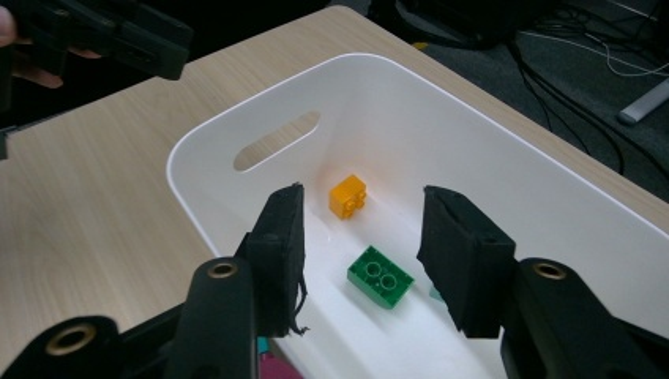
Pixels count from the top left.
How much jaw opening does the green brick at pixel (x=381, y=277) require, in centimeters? 4.6 cm
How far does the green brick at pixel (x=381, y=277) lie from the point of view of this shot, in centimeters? 28.6 cm
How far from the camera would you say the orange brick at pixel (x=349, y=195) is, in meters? 0.320 m
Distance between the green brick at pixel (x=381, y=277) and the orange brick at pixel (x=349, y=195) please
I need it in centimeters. 8.0 cm
